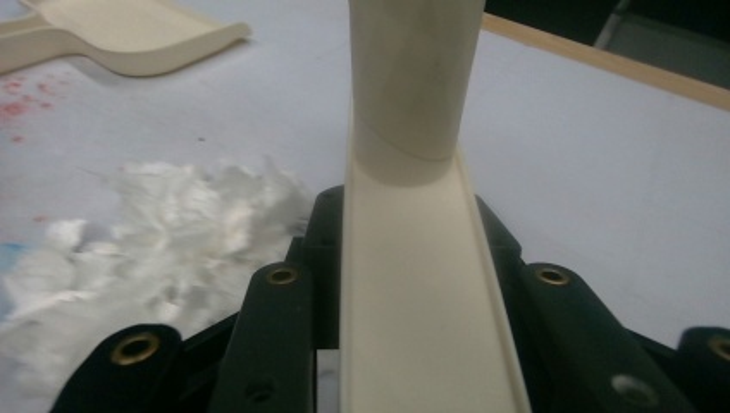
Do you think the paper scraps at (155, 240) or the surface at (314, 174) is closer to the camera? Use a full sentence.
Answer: Measured from the camera, the closer of the paper scraps at (155, 240) and the surface at (314, 174) is the paper scraps at (155, 240).
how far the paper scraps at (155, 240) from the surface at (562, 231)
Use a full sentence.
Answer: The real-world distance between the paper scraps at (155, 240) and the surface at (562, 231) is approximately 7.6 inches.
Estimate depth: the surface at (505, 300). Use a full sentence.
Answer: The camera sees the surface at (505, 300) at a depth of 3.0 inches.
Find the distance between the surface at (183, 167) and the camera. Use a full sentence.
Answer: The surface at (183, 167) is at a depth of 7.8 inches.
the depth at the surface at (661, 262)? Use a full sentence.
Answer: The picture puts the surface at (661, 262) at a depth of 7.1 inches.
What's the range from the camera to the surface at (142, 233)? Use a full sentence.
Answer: The surface at (142, 233) appears at a camera distance of 6.5 inches.
